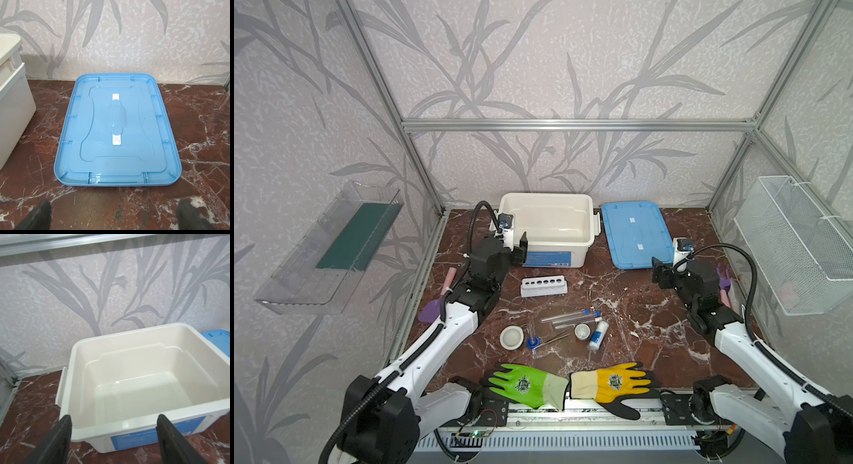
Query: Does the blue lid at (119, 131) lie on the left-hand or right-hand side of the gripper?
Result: Right
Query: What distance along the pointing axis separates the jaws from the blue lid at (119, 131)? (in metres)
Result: 0.251m
